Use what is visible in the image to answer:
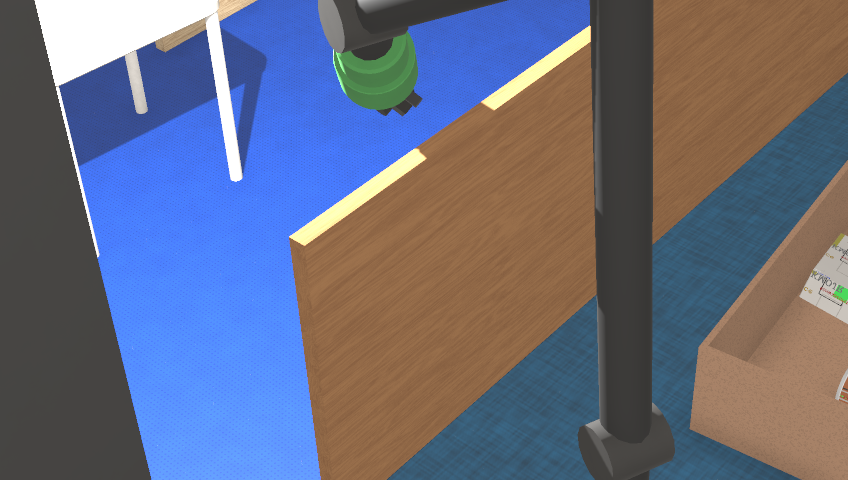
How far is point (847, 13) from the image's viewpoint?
6.776ft

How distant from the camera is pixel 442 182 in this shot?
1430mm

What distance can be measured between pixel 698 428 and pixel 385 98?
0.478 meters

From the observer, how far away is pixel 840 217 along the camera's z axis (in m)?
1.720

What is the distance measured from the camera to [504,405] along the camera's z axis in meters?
1.568

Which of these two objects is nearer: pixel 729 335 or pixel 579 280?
pixel 729 335

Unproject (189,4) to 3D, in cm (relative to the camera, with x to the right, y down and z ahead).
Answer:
(-47.8, -48.0, 294.4)

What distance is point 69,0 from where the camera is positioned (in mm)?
2977

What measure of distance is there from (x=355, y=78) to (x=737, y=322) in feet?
1.561

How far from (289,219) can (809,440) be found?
1.840 m

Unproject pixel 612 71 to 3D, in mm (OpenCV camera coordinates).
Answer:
(138, -123, 1056)

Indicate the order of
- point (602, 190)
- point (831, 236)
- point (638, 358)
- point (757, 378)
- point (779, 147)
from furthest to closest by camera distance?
point (779, 147), point (831, 236), point (757, 378), point (638, 358), point (602, 190)

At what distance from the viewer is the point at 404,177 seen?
4.513 feet

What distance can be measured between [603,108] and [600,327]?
214mm

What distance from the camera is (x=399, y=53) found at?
1.379 meters

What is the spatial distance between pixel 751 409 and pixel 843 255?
195 millimetres

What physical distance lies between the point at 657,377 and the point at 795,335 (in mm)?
171

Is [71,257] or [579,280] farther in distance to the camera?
[71,257]

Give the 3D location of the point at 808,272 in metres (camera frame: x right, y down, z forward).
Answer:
(0.448, 0.038, 1.686)

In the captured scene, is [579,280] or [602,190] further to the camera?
[579,280]

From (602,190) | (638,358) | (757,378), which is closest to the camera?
(602,190)

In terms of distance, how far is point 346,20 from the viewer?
127.8 centimetres

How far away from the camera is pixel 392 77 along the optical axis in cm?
141.0
